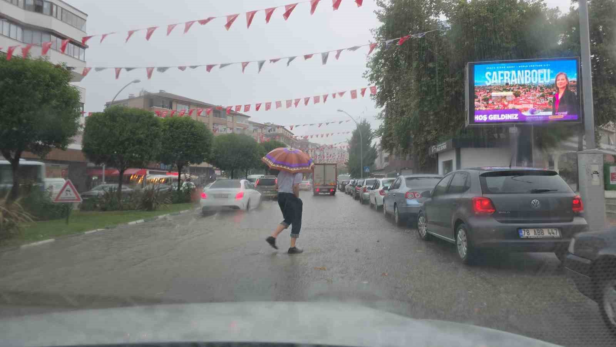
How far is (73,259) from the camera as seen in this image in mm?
7727

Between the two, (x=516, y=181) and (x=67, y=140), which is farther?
(x=67, y=140)

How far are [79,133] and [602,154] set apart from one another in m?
16.2

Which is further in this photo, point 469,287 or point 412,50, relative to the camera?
point 412,50

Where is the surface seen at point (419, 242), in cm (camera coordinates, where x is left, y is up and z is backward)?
(-239, -148, -936)

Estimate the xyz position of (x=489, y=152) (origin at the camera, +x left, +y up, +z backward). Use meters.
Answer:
(-9.13, 1.06, -21.97)

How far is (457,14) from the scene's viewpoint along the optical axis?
19.4 meters

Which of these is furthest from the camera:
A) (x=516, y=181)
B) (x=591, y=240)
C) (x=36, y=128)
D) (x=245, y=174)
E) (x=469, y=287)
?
(x=245, y=174)

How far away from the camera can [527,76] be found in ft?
54.1

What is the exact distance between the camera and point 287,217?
7.80 m

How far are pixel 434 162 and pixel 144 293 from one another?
28803 mm

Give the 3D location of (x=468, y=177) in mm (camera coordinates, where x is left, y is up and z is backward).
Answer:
(-2633, -66, -7152)

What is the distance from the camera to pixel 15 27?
29.8m

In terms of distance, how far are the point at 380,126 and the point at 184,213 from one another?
1953 centimetres

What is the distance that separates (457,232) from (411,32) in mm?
17142

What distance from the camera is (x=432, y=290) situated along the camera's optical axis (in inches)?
210

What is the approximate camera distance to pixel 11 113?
1276cm

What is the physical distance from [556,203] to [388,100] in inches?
897

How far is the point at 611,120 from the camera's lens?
19.8 meters

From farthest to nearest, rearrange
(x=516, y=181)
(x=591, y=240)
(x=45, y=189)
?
(x=45, y=189) → (x=516, y=181) → (x=591, y=240)

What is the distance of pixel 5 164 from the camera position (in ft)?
51.3

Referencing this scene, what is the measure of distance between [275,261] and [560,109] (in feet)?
46.3

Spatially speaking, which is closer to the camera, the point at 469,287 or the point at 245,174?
the point at 469,287
